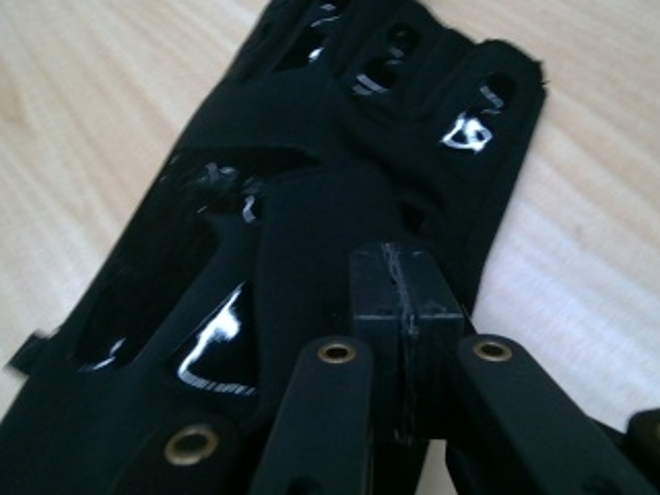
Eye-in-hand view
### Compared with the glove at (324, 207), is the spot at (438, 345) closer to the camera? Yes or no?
yes

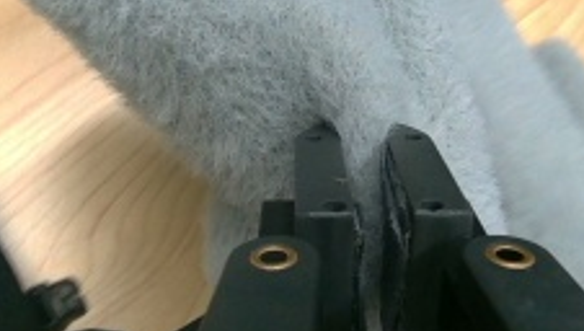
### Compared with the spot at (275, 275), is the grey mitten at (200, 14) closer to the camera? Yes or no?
no

